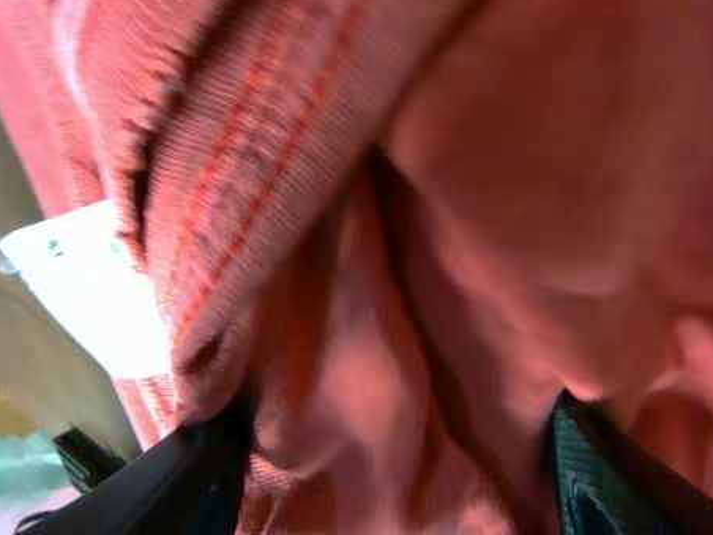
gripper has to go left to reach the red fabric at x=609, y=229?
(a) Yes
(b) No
b
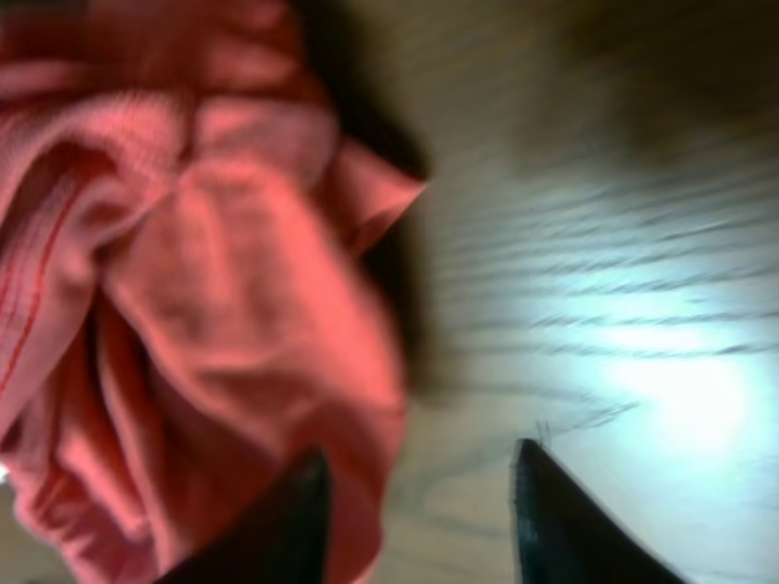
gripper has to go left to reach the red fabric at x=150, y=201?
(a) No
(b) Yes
b
